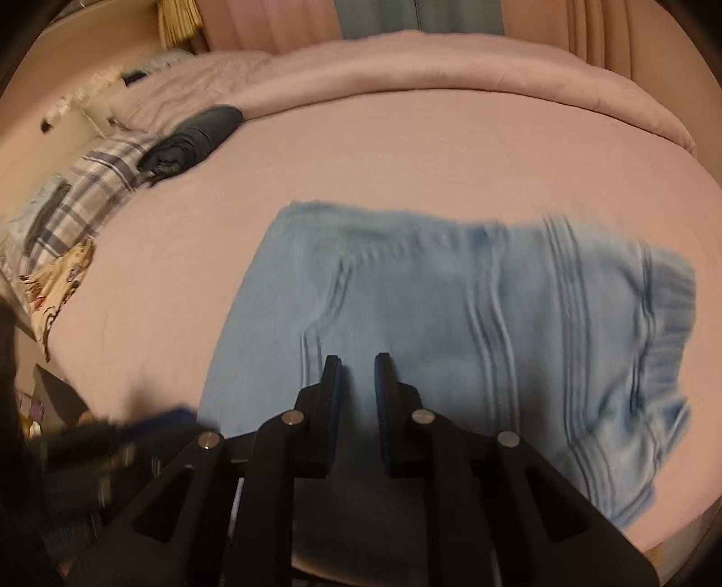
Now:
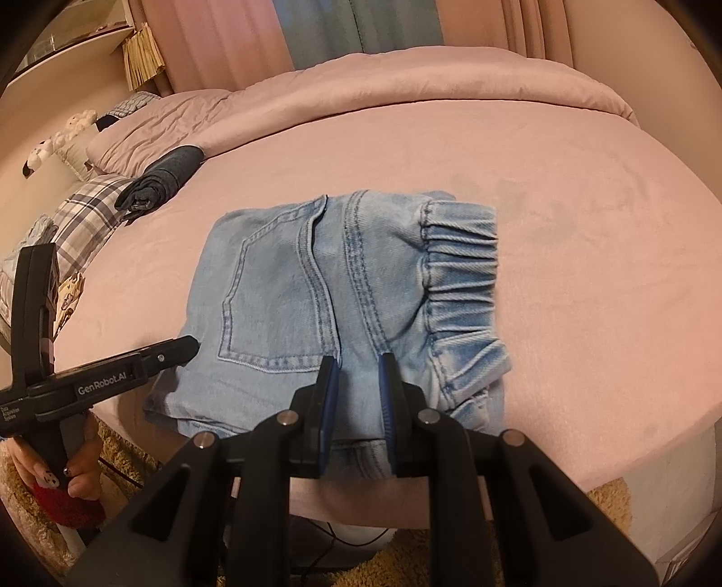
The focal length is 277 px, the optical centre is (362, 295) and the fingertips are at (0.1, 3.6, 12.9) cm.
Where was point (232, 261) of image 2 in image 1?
[319, 277]
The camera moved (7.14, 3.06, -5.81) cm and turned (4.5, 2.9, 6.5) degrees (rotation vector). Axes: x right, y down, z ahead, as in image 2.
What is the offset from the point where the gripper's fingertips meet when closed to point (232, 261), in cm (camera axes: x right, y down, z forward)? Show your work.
Match in image 1: (319, 277)
Lens distortion: too large to triangulate
Estimated depth ≈ 19.7 cm
Right of the camera ≈ -10.1 cm
Down from the camera ≈ -2.6 cm
Offset = (right, down, depth) − fingertips = (-10.1, -2.6, 19.7) − (0.1, 3.6, 12.9) = (-10.2, -6.2, 6.8) cm
Would closing now pinch that exact spot? no
